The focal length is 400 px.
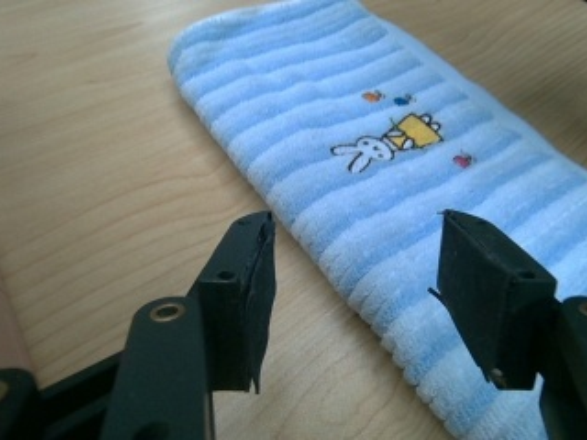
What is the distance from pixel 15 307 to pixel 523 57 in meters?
0.317

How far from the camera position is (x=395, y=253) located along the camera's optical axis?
0.150 m

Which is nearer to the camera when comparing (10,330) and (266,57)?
(10,330)

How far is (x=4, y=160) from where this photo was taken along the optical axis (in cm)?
20.5

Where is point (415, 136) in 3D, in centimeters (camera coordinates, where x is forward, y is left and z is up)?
(19.2, -6.0, 4.1)

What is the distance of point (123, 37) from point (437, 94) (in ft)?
0.692

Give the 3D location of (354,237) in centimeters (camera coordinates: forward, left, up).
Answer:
(15.3, -2.4, -0.7)

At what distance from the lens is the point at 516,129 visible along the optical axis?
0.191 m

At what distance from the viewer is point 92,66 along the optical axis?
0.254 meters

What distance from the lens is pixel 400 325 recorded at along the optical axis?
13.4 centimetres

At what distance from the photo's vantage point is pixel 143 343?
0.204ft

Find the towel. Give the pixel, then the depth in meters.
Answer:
(404, 173), 0.175 meters

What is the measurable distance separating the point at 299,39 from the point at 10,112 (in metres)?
0.167

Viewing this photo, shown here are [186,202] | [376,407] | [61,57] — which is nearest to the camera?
[376,407]

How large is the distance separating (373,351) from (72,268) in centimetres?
12.4

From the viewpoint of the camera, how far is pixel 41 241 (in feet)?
0.575

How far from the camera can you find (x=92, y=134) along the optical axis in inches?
8.50

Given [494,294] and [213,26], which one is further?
[213,26]
